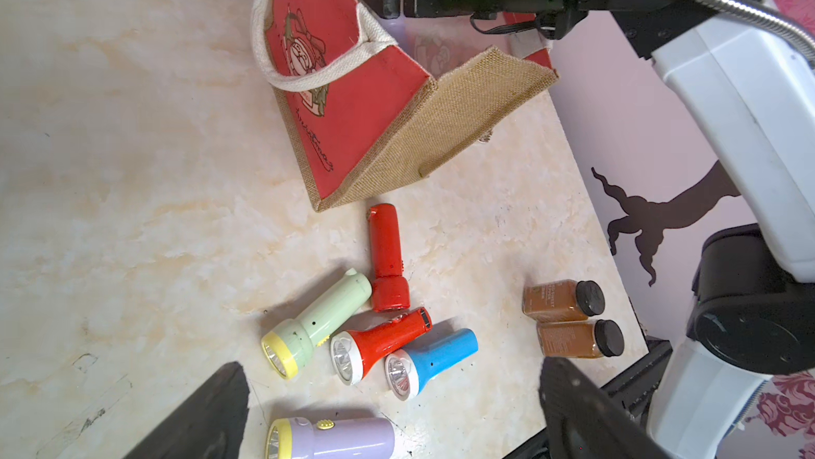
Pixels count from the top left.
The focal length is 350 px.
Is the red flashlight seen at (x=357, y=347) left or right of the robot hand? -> left
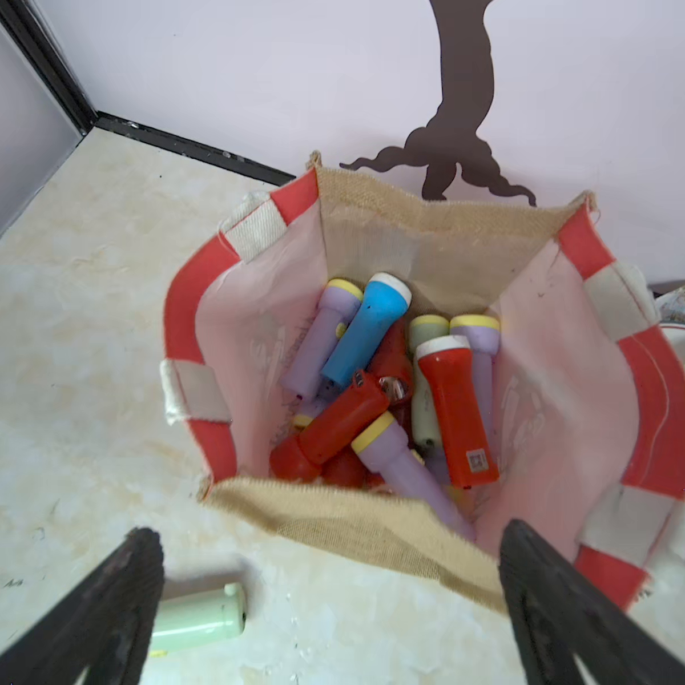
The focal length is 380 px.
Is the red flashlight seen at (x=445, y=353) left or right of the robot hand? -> right
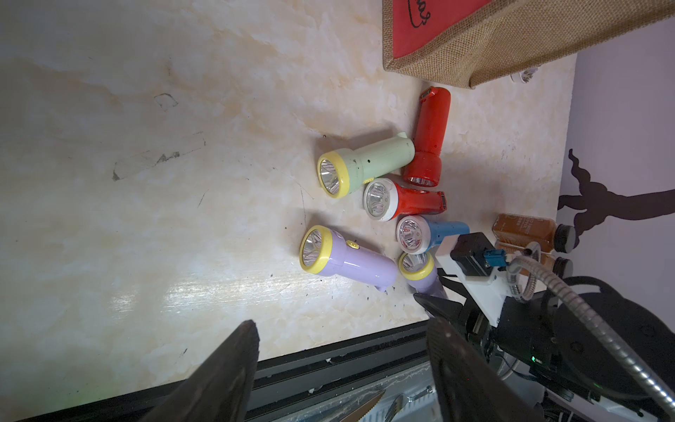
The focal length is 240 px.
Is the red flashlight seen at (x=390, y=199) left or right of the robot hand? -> right
